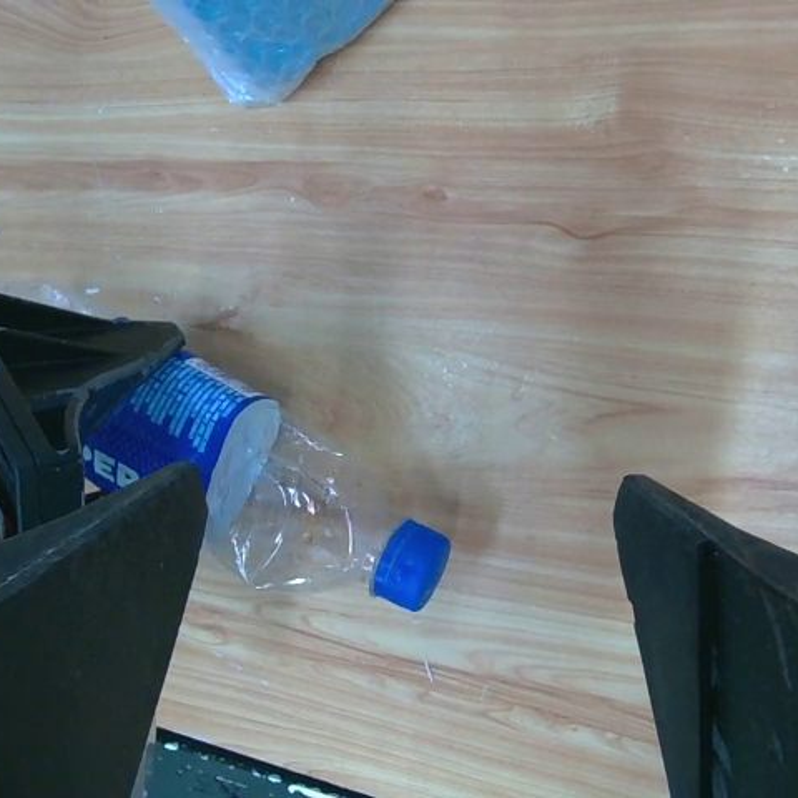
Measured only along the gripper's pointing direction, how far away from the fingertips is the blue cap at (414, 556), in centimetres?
4.1 centimetres
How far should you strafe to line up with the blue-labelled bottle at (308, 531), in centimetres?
left: 4.9 centimetres
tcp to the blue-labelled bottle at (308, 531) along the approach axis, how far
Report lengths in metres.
0.070 metres
